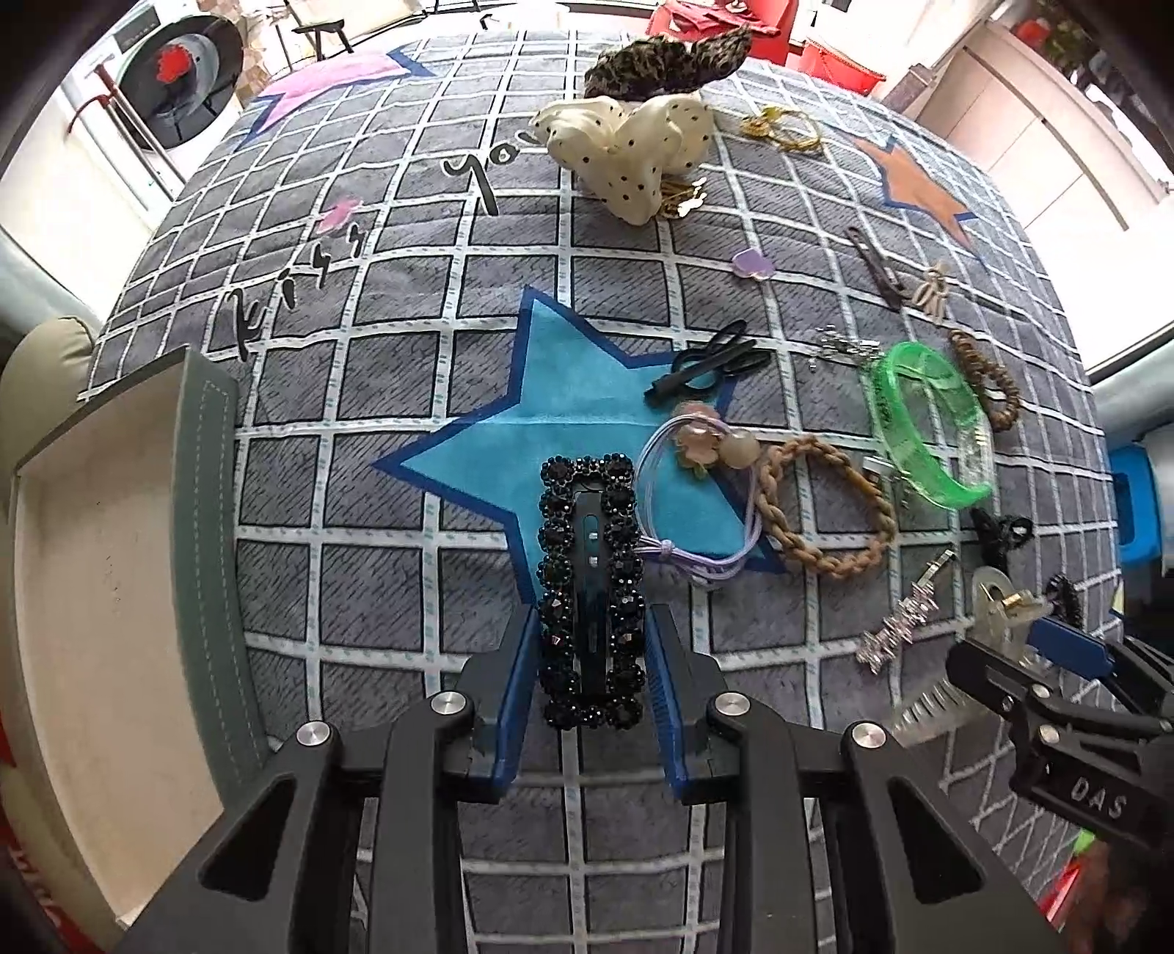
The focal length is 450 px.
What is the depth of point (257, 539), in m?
0.132
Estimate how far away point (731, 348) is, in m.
0.160
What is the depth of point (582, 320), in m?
0.158
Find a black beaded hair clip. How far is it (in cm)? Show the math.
Location: (588, 574)
Edges: (588, 458), (593, 726)
Size in the image = sqrt((593 - 588)**2 + (726 - 458)**2) = 268 px
Physical size ~ 7.6 cm
Distance from the camera = focal length * physical size / size in the image = 450 * 7.6 / 268 = 12.8 cm
